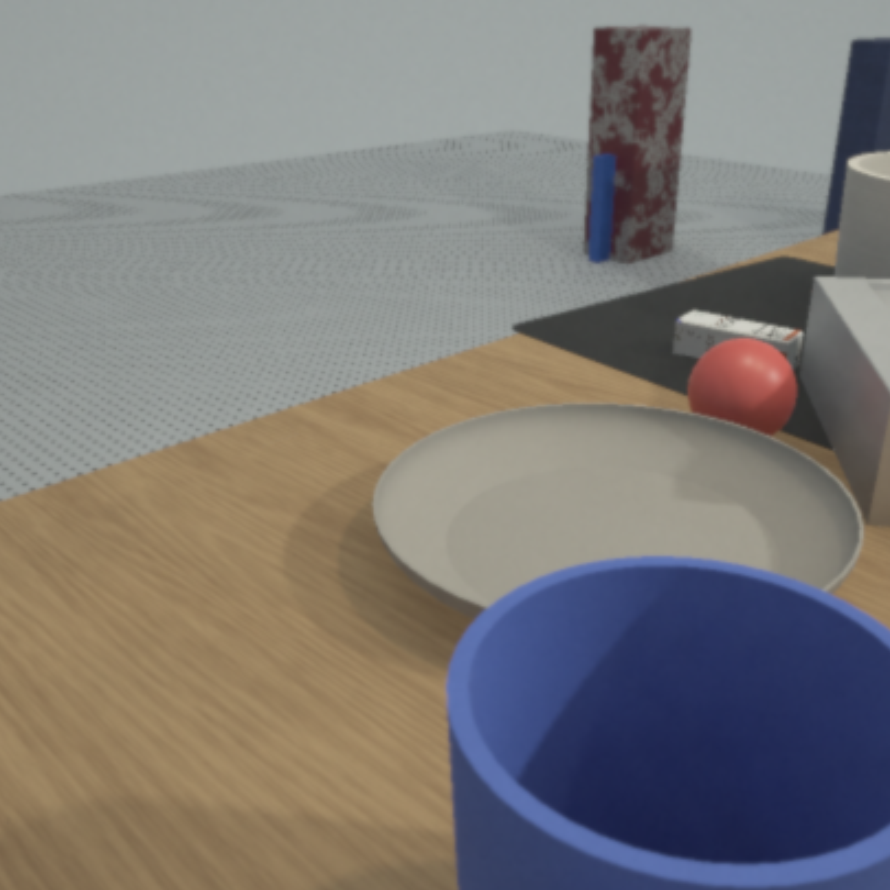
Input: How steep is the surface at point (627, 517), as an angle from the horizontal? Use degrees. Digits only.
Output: 0
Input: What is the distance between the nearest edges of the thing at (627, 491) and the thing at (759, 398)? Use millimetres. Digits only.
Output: 7
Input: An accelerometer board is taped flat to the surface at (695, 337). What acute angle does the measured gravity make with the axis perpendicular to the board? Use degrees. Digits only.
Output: 89
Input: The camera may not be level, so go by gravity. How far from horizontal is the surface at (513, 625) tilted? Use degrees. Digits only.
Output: 88
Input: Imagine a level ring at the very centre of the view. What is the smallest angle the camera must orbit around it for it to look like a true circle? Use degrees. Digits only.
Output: 65
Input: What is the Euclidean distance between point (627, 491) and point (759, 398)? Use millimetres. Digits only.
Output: 61
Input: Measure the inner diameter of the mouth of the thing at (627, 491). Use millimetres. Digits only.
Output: 142
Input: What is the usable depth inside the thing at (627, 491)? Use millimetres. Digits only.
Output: 16
